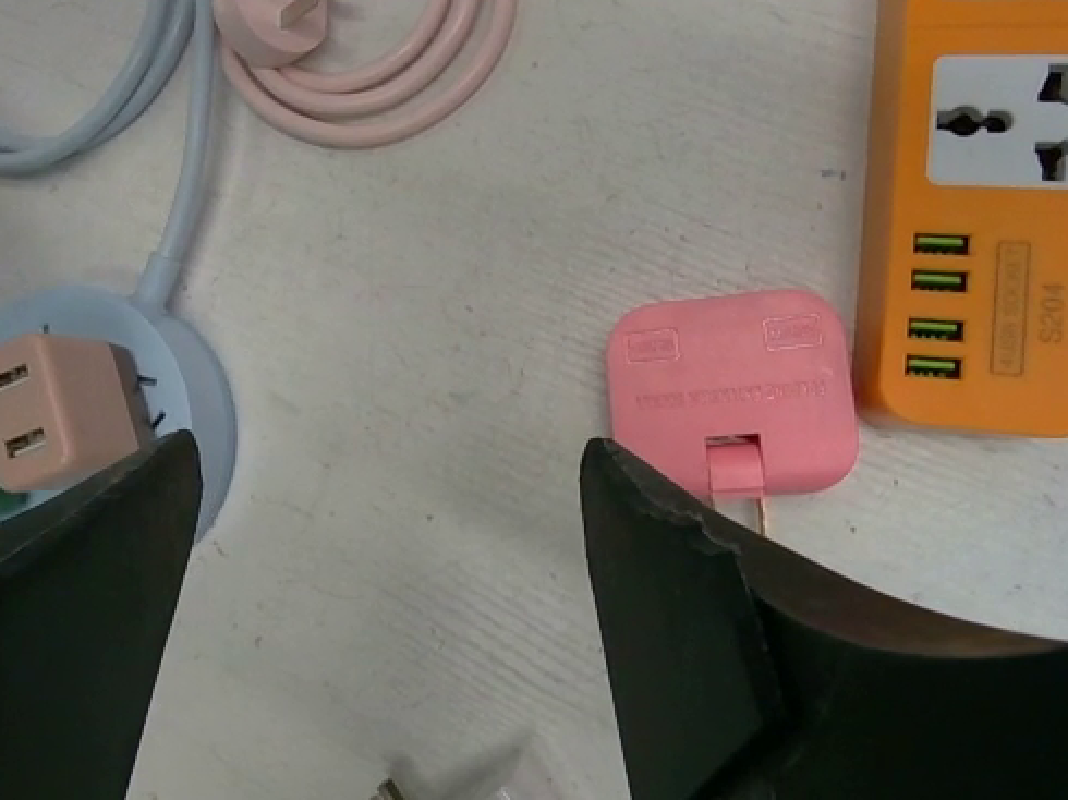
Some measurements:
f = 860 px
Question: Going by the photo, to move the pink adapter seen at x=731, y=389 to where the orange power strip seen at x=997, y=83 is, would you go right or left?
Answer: Right.

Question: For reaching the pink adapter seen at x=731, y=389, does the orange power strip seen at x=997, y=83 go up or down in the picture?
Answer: Down.

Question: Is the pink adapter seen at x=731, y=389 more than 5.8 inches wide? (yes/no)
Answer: No.

